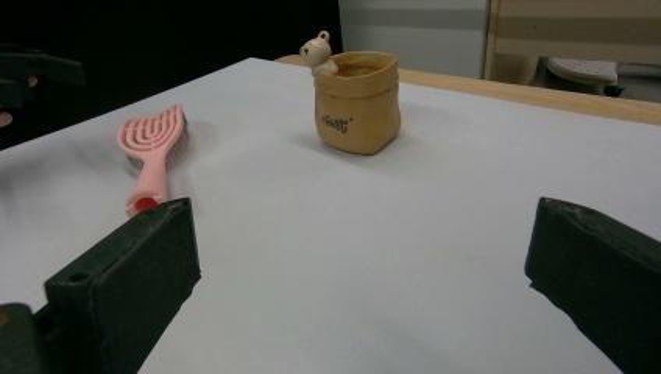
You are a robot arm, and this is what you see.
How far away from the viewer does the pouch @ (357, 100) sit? approx. 289 mm
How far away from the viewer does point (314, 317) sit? approx. 192 mm
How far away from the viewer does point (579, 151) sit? approx. 277 mm
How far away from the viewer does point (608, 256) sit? approx. 60 mm
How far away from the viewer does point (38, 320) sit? approx. 57 mm
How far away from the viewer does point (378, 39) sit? approx. 1603 mm
